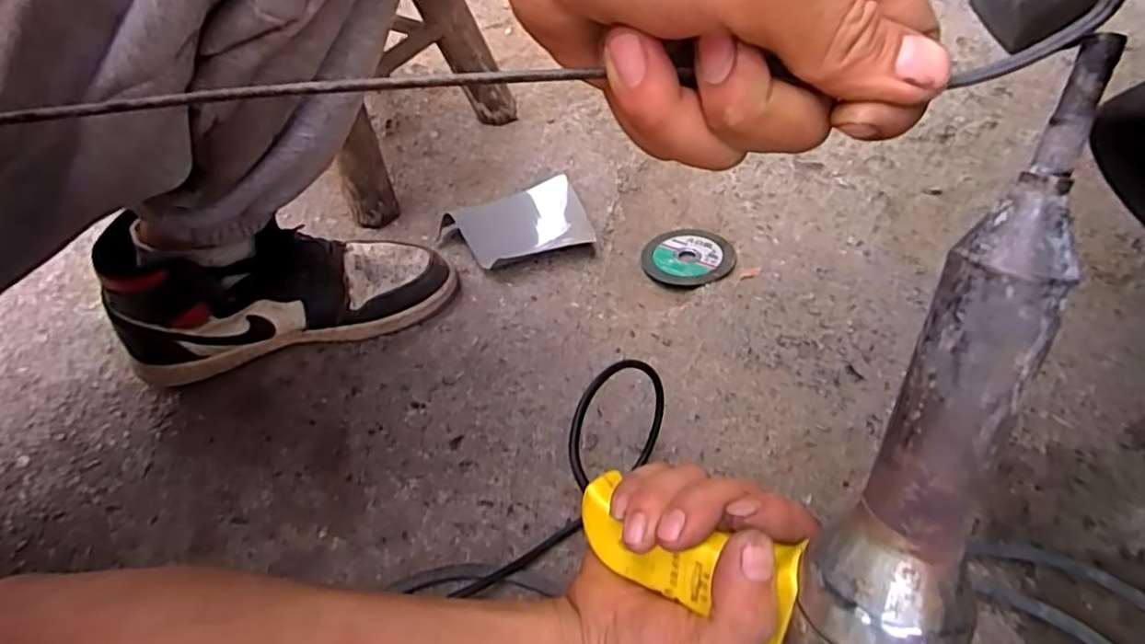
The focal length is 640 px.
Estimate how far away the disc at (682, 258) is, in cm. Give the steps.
Edges: (640, 258), (736, 258)
Actual size ≈ 9.1 cm
Size in pixels = 736 − 640 = 96 px
Depth = focal length × actual size ÷ size in pixels = 640 × 9.1 ÷ 96 = 60.7 cm
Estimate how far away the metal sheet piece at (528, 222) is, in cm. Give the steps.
Edges: (439, 241), (577, 195)
Actual size ≈ 14.0 cm
Size in pixels = √((577 − 439)² + (241 − 195)²) = 145 px
Depth = focal length × actual size ÷ size in pixels = 640 × 14.0 ÷ 145 = 61.8 cm
